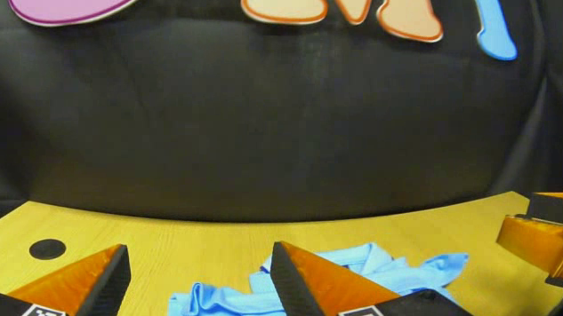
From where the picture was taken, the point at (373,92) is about 391mm away.
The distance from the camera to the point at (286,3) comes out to 321mm.
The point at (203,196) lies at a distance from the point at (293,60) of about 243mm.
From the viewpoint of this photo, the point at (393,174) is 446mm away.
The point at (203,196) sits 383mm from the camera.
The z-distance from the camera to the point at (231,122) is 357mm.
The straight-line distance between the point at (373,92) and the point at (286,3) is 183mm.
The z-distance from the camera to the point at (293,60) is 350mm.
